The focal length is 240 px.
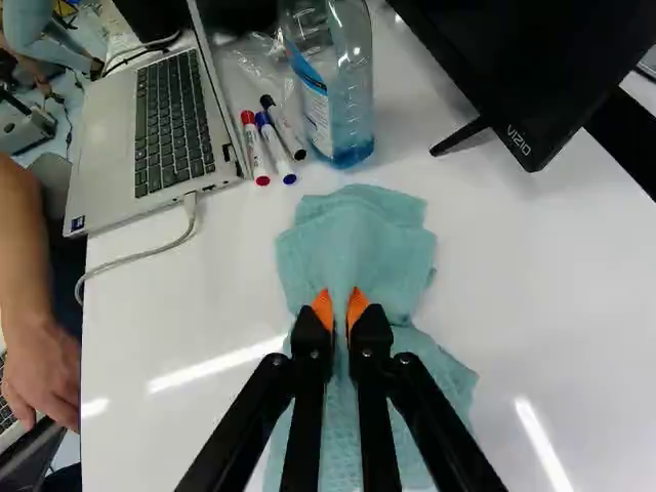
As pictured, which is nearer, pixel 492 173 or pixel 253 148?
pixel 492 173

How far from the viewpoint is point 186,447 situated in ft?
0.65

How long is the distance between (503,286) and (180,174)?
1.209 ft

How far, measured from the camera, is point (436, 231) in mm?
247

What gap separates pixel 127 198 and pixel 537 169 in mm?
434

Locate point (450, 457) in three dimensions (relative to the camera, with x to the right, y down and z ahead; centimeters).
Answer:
(3.9, 7.0, 8.4)

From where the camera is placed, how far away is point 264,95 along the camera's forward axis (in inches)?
12.85

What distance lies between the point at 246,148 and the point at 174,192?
101 millimetres

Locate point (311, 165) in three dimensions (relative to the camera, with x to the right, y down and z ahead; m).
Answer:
(-0.032, -0.109, 0.295)

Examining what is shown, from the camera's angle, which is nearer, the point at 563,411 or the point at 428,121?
the point at 563,411

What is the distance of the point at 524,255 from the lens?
22.8 centimetres

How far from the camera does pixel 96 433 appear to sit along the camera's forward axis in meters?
0.21

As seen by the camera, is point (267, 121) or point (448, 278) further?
point (267, 121)

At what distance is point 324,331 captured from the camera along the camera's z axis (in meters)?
0.12

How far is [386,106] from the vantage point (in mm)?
318

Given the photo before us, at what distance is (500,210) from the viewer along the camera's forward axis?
248 mm

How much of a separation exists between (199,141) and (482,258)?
35.9 centimetres
